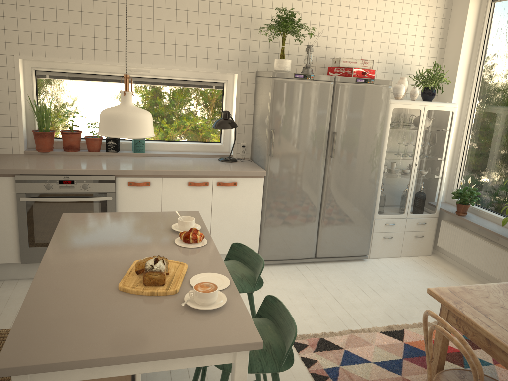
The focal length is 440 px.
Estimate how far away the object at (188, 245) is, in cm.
226.0
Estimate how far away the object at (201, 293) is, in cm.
165.7
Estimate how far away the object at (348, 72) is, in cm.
409.0
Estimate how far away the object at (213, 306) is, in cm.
166.6
